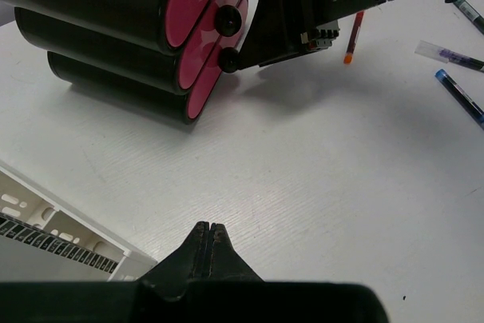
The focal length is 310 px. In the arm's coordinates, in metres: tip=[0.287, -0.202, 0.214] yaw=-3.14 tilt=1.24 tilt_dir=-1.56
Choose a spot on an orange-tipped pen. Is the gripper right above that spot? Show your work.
Orange-tipped pen: at (355, 32)
Where the gripper would land: (223, 276)
Offset right in the picture ≈ 0.181 m
Offset up in the picture ≈ 0.325 m
Picture right, in the arm's axes = (cos(yaw), sin(yaw)) = (cos(-3.14), sin(-3.14)) = (-1.000, -0.002)
Picture up, in the arm's axes = (-sin(yaw), cos(yaw)) = (0.002, -1.000)
Move = offset right · picture right + offset up · picture up = 0.181 · (-1.000, -0.002) + 0.325 · (0.002, -1.000) = (-0.180, -0.325) m
Goal = tip + move = (0.287, -0.202) + (-0.180, -0.325) = (0.107, -0.527) m
Distance to move = √((-0.180)² + (-0.325)²) = 0.372 m
Lined up (within 0.02 m)? 0.372 ≥ 0.02, so no
